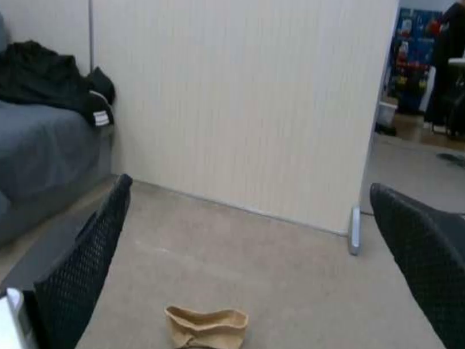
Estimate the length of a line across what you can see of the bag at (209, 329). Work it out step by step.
Physical size ~ 18.4 cm
Endpoints: (169, 327), (245, 332)
Apparent size = sqrt((245 - 169)**2 + (332 - 327)**2) = 76 px
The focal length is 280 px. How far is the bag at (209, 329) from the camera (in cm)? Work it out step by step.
Depth = focal length * physical size / apparent size = 280 * 18.4 / 76 = 67.8 cm
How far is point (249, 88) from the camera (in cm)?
122.7
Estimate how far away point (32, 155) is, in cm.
89.4
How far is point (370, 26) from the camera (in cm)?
108.8
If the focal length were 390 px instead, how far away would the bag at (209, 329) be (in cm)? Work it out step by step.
Depth = focal length * physical size / apparent size = 390 * 18.4 / 76 = 94.4 cm
